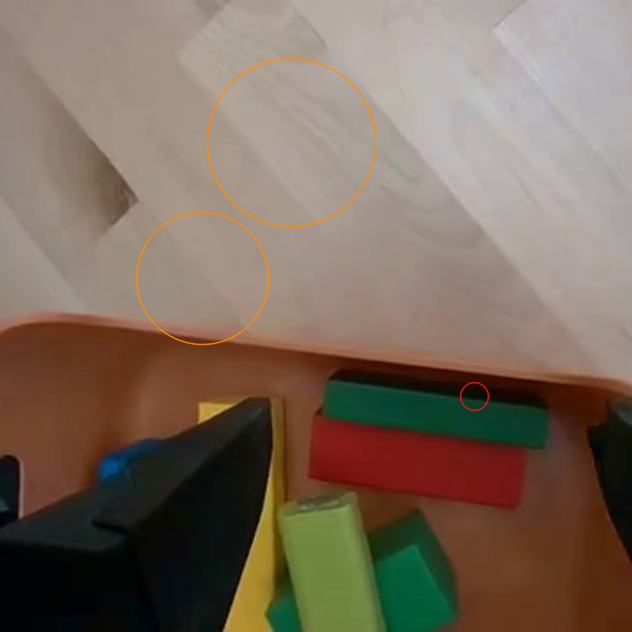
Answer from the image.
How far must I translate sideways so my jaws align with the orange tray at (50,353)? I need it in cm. Around 11.3 cm to the left.
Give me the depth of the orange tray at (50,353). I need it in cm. Around 17.3 cm.
